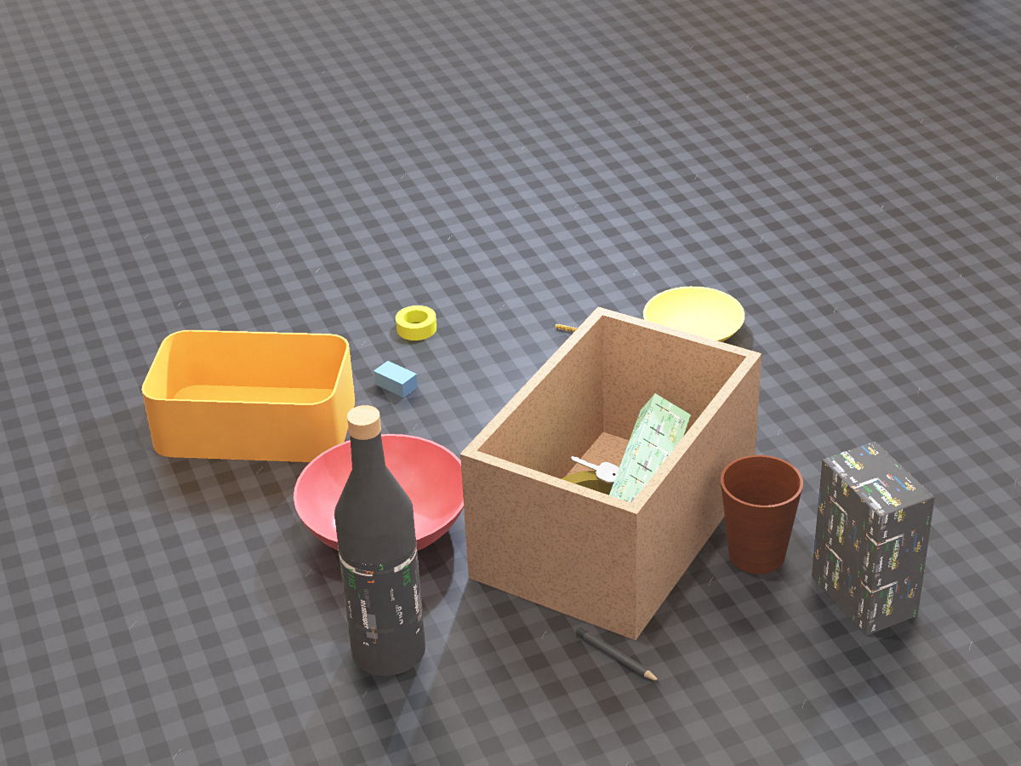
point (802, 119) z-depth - 2.66 m
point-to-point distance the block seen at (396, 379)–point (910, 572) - 0.69 m
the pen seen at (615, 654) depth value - 1.74 m
